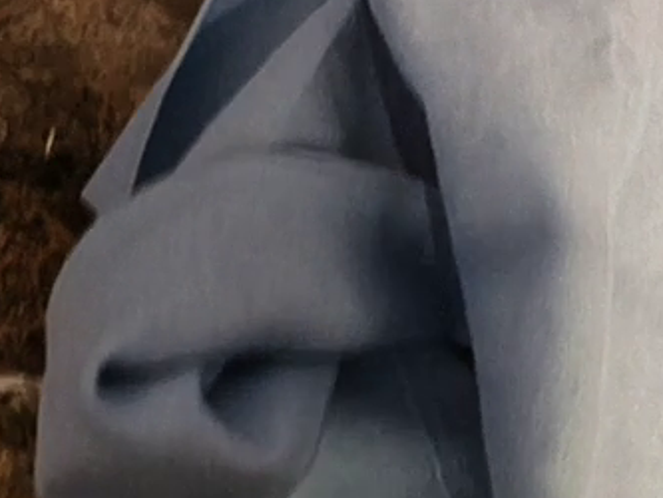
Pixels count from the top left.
From the lens, pixel (351, 56) is about 0.128 m away.
The estimated distance from pixel (26, 397) to pixel (411, 188) is 0.090 m.
From where the picture was taken, pixel (26, 397) is about 0.132 m away.
Pixel (371, 112) lies at roughly 0.127 m from the camera.
In this photo, of pixel (112, 283) and pixel (662, 174), the one closer to the camera is pixel (112, 283).
